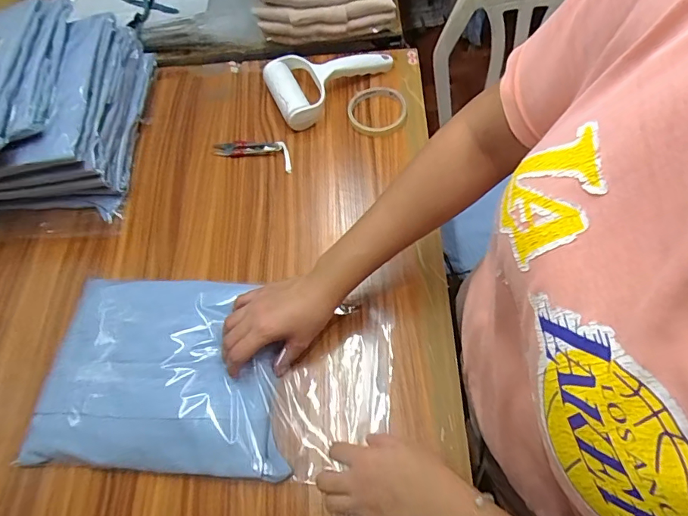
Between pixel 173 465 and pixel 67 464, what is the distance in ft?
0.39

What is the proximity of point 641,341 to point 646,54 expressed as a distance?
4.95 inches

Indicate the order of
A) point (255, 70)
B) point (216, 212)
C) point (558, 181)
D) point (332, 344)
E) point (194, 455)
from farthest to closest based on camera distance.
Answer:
point (255, 70)
point (216, 212)
point (332, 344)
point (194, 455)
point (558, 181)

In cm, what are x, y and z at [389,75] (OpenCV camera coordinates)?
(7.3, -28.8, 70.0)

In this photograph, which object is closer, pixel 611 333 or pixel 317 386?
pixel 611 333

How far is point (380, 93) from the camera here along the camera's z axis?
67.4 cm

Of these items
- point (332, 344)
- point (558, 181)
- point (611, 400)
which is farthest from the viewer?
point (332, 344)

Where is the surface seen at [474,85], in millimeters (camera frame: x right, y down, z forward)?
(627, -822, 2097)

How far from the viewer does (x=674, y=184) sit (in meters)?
0.17

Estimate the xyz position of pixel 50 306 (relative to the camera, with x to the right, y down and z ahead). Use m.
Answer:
(-0.364, 0.060, 0.579)

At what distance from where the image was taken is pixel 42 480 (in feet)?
1.57

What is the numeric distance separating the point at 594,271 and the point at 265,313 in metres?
0.32

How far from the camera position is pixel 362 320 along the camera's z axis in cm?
53.0

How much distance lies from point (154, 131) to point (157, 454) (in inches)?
18.49

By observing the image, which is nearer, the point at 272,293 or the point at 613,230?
the point at 613,230

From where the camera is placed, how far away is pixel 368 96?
67.2 cm

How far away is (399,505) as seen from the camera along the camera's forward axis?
1.177 feet

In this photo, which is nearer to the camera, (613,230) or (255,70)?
(613,230)

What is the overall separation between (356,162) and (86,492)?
49.2cm

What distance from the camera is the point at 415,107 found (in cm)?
64.6

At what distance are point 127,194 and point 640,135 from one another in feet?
2.06

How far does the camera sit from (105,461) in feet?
1.53

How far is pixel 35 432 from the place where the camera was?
484 mm
